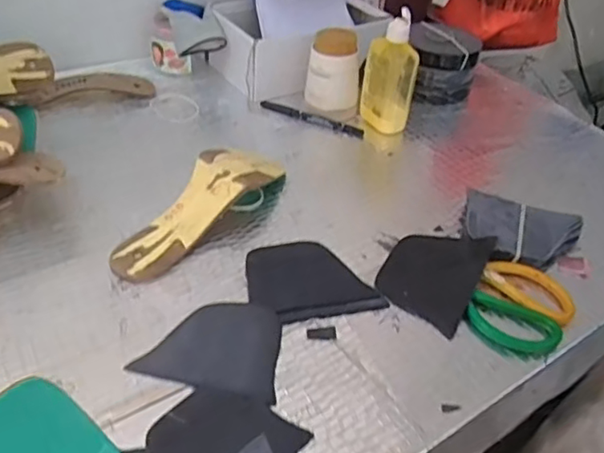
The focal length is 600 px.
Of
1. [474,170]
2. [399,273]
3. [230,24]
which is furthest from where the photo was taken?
[230,24]

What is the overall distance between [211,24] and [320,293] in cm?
46.4

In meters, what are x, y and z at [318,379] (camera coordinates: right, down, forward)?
(0.013, 0.122, 0.479)

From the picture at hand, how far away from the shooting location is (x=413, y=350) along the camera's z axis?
50.6 centimetres

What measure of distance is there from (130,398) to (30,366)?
0.280ft

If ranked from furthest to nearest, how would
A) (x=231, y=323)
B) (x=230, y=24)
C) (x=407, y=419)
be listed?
(x=230, y=24)
(x=231, y=323)
(x=407, y=419)

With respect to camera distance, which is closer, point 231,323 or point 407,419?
point 407,419

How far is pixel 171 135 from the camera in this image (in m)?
0.74

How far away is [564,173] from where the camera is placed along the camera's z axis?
74.5cm

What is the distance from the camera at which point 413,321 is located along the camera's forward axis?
53.3 centimetres

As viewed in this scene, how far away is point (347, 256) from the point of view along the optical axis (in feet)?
1.94

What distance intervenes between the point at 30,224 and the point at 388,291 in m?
0.36

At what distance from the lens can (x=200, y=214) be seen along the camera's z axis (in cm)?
59.1

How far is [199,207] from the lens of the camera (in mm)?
595

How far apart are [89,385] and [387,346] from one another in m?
0.24

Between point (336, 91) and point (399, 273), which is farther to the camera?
point (336, 91)

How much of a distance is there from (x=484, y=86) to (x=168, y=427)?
29.02 inches

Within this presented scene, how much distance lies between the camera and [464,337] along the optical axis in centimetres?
52.5

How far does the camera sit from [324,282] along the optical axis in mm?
556

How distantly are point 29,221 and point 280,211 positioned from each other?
0.25 metres

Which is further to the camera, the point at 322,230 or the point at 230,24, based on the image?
the point at 230,24

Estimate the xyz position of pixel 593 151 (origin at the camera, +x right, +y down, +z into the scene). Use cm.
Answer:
(38.2, -9.9, 77.6)

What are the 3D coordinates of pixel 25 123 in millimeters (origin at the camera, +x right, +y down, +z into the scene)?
(-277, -104, 608)
